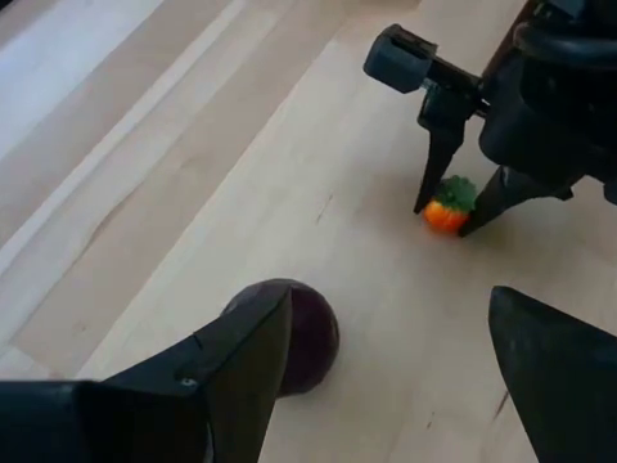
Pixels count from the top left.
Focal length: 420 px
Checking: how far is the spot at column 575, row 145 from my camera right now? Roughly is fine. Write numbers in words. seven inches
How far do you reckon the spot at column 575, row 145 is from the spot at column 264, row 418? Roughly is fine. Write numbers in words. six inches
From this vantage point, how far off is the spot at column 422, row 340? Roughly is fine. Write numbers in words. eleven inches
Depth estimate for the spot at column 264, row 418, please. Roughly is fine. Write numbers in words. four inches
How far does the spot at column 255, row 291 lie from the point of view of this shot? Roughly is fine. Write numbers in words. nine inches
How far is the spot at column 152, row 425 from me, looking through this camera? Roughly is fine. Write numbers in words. two inches
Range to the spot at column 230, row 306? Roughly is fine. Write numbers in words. nine inches
